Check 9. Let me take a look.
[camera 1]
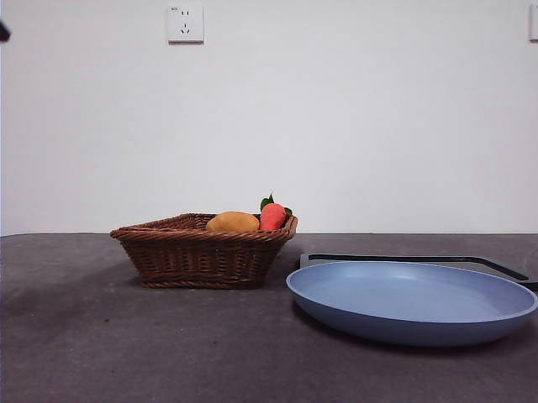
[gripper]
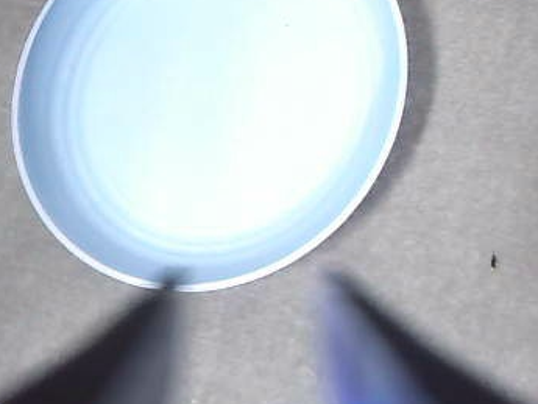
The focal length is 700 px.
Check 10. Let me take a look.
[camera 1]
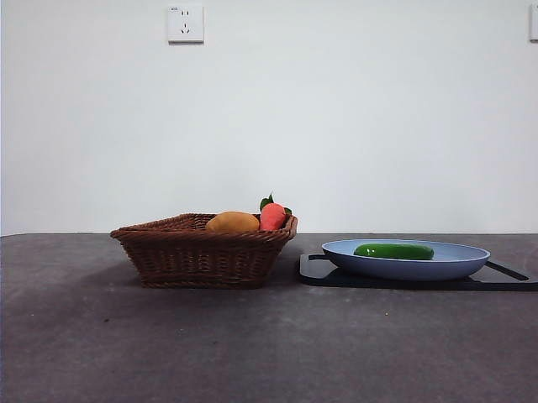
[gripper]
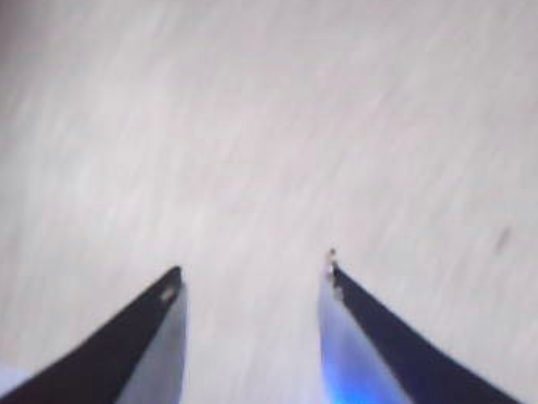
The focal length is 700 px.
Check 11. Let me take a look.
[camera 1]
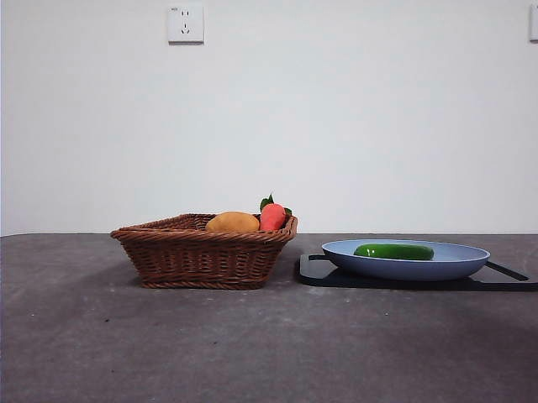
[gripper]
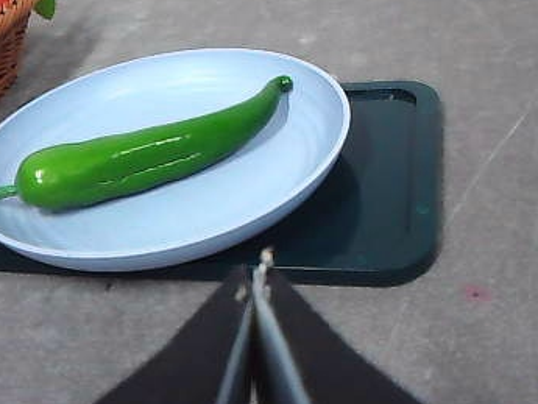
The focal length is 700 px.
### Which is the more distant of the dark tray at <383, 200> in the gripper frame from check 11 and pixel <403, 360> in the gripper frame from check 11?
the dark tray at <383, 200> in the gripper frame from check 11

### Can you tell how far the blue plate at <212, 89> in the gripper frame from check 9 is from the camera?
around 35.7cm

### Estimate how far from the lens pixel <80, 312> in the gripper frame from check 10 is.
around 38.9cm

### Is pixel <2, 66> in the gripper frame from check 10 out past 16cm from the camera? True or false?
true

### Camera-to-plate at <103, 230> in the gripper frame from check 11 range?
around 34.0cm

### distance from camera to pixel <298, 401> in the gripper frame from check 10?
around 35.1cm

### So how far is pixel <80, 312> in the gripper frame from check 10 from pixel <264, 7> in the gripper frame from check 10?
around 19.3cm

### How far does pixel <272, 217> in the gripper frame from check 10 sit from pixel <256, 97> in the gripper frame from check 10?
around 6.1cm

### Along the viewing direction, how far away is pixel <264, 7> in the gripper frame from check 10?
around 34.5cm

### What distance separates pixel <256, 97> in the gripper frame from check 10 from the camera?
around 34.8cm

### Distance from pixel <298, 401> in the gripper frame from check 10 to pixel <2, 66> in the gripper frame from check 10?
around 24.6cm

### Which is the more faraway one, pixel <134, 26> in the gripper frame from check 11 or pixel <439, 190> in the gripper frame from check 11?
pixel <134, 26> in the gripper frame from check 11

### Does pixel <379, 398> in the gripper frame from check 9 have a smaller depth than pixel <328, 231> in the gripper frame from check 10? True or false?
true

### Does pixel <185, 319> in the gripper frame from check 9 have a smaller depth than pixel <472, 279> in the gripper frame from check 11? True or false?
false

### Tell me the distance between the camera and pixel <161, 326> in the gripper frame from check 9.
around 10.5cm

